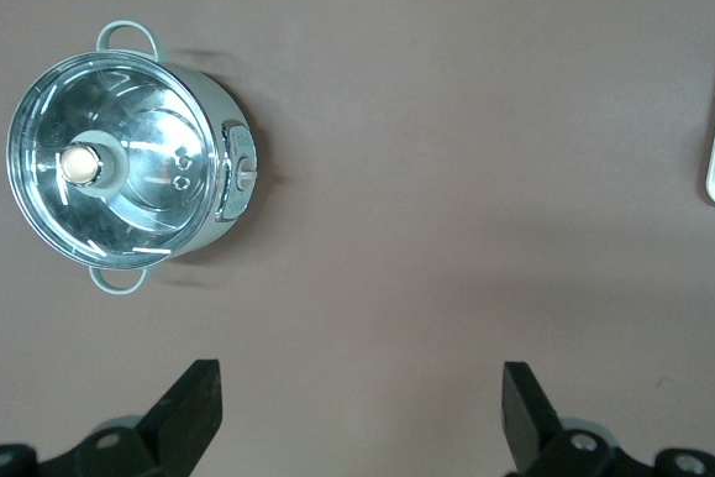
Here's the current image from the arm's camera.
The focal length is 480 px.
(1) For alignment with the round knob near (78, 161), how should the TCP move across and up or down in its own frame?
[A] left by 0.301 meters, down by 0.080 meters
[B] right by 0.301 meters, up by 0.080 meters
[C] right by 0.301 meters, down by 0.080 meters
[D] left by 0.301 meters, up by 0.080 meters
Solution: [D]
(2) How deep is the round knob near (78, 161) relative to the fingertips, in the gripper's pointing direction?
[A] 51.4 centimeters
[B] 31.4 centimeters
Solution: [B]
